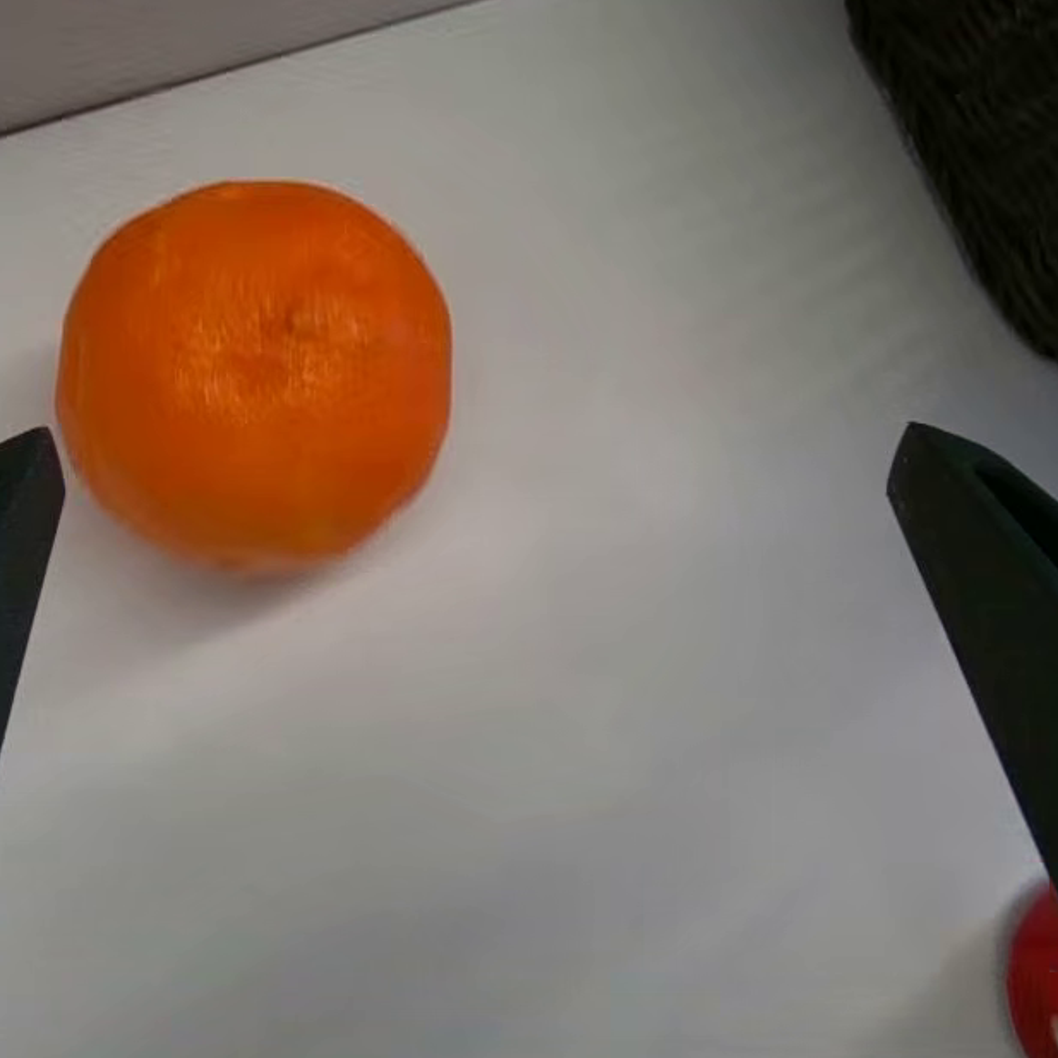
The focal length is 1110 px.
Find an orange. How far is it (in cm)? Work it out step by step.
Position in the image: (258, 323)
Edges: (59, 376), (450, 376)
Size in pixels = 450 - 59 = 391 px
Actual size ~ 7.0 cm
Depth = focal length * actual size / size in pixels = 1110 * 7.0 / 391 = 19.9 cm
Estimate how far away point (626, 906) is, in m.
0.248
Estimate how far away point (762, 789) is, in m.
0.263
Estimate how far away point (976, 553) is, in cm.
10.5
